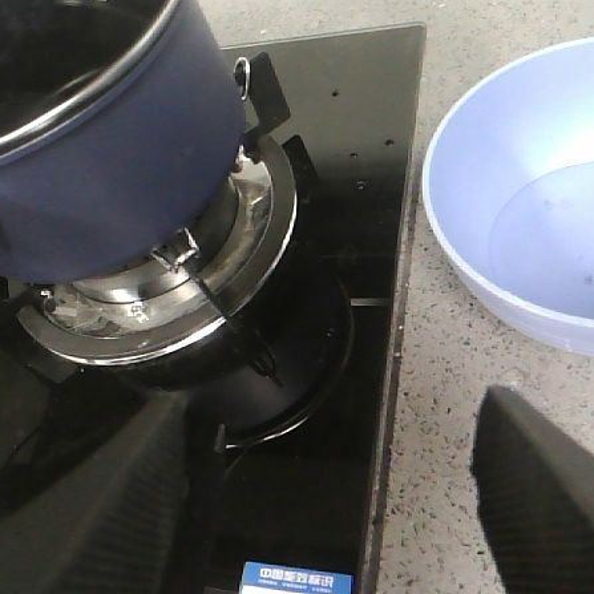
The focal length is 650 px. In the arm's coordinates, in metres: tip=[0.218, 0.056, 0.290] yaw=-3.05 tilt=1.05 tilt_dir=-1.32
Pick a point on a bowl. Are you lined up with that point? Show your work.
Bowl: pixel (590, 174)
Where the gripper would land if lowered vertically: below the picture
Gap right in the picture ≈ 0.094 m
Gap up in the picture ≈ 0.189 m
Picture right, in the arm's axes = (cos(yaw), sin(yaw)) = (cos(-3.05), sin(-3.05)) = (-0.996, -0.091)
Picture up, in the arm's axes = (-sin(yaw), cos(yaw)) = (0.091, -0.996)
Move = gap right × picture right + gap up × picture up = 0.094 × (-0.996, -0.091) + 0.189 × (0.091, -0.996) = (-0.076, -0.197) m
Goal = tip + move = (0.218, 0.056) + (-0.076, -0.197) = (0.142, -0.141) m
Distance to move = √((-0.076)² + (-0.197)²) = 0.211 m
Lined up (within 0.02 m)? 0.211 ≥ 0.02, so no
